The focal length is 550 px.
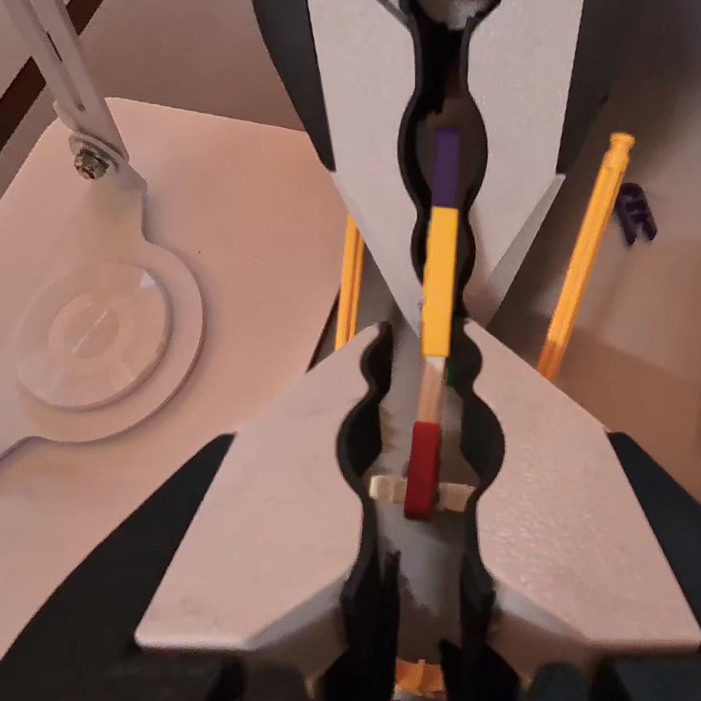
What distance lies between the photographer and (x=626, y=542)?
0.225 ft

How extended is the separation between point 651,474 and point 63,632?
8.2 centimetres

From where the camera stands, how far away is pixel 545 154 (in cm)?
13.6

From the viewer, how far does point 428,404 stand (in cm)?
13.1

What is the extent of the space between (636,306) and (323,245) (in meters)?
0.123

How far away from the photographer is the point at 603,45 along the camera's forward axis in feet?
0.400

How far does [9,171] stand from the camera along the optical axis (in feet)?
0.946

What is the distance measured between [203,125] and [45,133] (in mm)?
78

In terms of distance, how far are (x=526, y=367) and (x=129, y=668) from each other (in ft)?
0.268

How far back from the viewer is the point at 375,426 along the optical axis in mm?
106

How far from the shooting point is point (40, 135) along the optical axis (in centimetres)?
29.3

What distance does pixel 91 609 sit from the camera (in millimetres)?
70

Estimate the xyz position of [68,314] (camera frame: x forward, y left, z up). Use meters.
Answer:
(0.232, 0.106, 0.012)

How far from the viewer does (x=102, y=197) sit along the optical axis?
25.7 centimetres

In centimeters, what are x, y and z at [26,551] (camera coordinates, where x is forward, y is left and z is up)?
(20.6, 11.1, -7.2)

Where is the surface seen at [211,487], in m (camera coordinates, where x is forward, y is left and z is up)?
(0.086, 0.020, -0.022)
